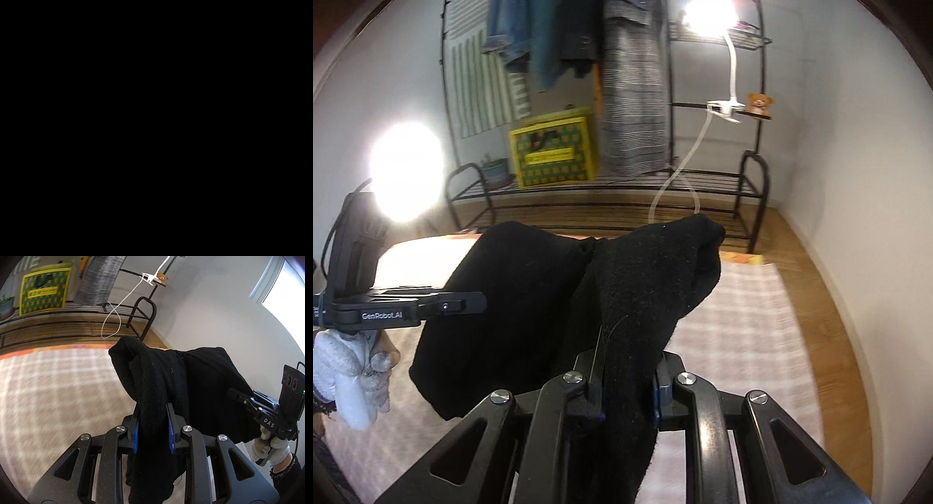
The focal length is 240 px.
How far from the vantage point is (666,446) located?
20.7 centimetres

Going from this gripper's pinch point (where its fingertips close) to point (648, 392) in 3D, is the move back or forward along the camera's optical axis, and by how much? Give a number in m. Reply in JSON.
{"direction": "back", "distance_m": 0.049}

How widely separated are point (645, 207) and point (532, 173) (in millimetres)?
565

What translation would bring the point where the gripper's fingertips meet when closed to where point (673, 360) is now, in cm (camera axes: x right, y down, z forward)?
(1.8, 0.1, -4.0)

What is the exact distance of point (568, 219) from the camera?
1.120m

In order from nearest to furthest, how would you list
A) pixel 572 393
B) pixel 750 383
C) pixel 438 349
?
pixel 572 393, pixel 438 349, pixel 750 383

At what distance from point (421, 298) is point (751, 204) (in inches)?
55.01

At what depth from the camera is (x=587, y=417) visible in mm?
63

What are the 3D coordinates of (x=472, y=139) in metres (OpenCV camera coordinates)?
(-0.788, -0.660, 0.905)

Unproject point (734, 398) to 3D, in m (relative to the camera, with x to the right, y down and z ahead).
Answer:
(0.037, 0.044, 0.066)

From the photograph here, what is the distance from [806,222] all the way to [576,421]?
53.18 inches

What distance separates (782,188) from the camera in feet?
3.819

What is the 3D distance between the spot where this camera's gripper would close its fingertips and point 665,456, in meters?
0.190

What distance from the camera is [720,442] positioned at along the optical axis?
1.79 inches

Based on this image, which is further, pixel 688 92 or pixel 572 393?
pixel 688 92

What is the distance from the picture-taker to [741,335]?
31.3 cm

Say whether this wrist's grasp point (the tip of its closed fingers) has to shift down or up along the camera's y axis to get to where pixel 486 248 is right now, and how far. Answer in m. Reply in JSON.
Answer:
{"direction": "up", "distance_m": 0.051}

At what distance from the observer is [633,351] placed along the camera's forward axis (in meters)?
0.085

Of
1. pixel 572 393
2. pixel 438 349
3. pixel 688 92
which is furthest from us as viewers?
pixel 688 92

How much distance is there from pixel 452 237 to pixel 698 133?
119.2 cm

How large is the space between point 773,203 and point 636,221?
919 mm

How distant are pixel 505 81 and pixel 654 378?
3.721 ft

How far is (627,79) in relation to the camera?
521 mm

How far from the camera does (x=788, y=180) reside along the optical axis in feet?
3.707

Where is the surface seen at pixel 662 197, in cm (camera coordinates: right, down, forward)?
(19.8, -36.8, 120.9)

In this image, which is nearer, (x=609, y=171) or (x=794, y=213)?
(x=609, y=171)
